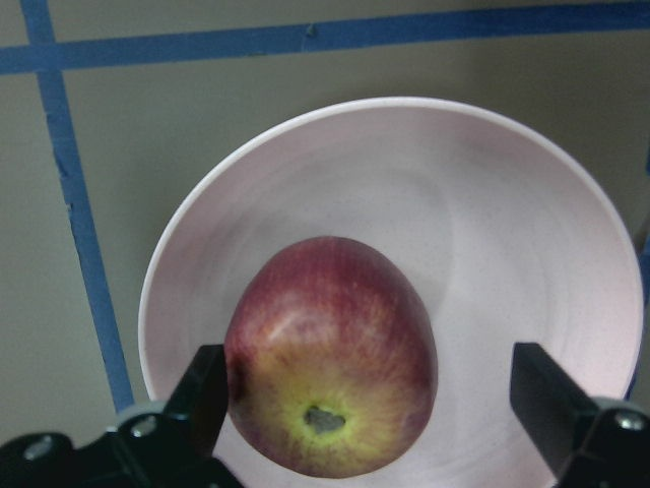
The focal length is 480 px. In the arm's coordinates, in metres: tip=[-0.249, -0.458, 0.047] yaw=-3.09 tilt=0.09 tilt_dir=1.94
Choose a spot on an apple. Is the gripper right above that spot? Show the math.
Apple: at (330, 356)
Spot straight below the gripper: (367, 357)
Gap right in the image ≈ -0.012 m
Gap up in the image ≈ 0.013 m
Image right, in the arm's axes = (cos(yaw), sin(yaw)) = (cos(-3.09), sin(-3.09)) = (-0.999, -0.052)
Image up, in the arm's axes = (-sin(yaw), cos(yaw)) = (0.052, -0.999)
Move = gap right × image right + gap up × image up = -0.012 × (-0.999, -0.052) + 0.013 × (0.052, -0.999) = (0.013, -0.012) m
Target = tip + move = (-0.249, -0.458) + (0.013, -0.012) = (-0.236, -0.470) m
Length of the move = √(0.013² + (-0.012)²) = 0.018 m
Lined up (within 0.02 m)? 0.018 < 0.02, so yes
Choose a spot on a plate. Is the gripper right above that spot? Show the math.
Plate: at (508, 255)
Spot straight below the gripper: (367, 357)
Gap right in the image ≈ 0.063 m
Gap up in the image ≈ 0.019 m
Image right, in the arm's axes = (cos(yaw), sin(yaw)) = (cos(-3.09), sin(-3.09)) = (-0.999, -0.052)
Image up, in the arm's axes = (-sin(yaw), cos(yaw)) = (0.052, -0.999)
Move = gap right × image right + gap up × image up = 0.063 × (-0.999, -0.052) + 0.019 × (0.052, -0.999) = (-0.062, -0.022) m
Target = tip + move = (-0.249, -0.458) + (-0.062, -0.022) = (-0.311, -0.480) m
Length of the move = √((-0.062)² + (-0.022)²) = 0.066 m
Lined up (within 0.02 m)? 0.066 ≥ 0.02, so no
